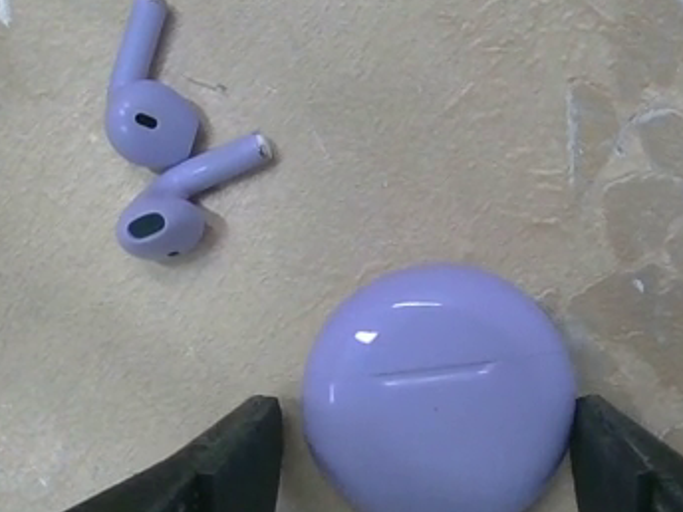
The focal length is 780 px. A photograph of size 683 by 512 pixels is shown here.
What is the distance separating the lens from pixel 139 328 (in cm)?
15.8

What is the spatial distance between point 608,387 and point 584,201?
0.121 ft

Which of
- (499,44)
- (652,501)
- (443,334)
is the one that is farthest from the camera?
(499,44)

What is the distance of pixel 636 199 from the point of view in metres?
0.15

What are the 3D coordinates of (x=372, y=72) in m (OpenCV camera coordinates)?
(0.006, -0.035, 0.155)

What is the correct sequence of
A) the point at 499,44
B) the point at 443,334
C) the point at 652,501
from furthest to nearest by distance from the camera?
the point at 499,44 → the point at 443,334 → the point at 652,501

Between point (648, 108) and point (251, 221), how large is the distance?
0.08 m

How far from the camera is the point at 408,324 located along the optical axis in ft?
0.44

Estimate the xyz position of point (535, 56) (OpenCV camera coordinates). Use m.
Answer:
(0.038, -0.039, 0.152)

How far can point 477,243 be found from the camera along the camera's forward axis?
0.497ft

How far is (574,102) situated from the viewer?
151 millimetres

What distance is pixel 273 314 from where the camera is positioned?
0.15 metres

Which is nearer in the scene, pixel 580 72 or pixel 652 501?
pixel 652 501

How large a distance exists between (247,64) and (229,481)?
0.277 ft

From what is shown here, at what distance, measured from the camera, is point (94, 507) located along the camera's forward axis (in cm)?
9.4

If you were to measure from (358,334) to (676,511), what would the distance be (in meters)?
0.07

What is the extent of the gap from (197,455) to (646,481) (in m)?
0.06

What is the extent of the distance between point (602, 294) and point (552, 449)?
0.110 feet

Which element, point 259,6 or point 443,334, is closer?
point 443,334

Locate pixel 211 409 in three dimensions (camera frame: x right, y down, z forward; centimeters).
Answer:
(-2.5, 3.0, 15.6)

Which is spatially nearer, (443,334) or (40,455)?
(443,334)

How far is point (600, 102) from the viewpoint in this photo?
150 millimetres

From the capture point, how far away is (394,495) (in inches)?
5.27
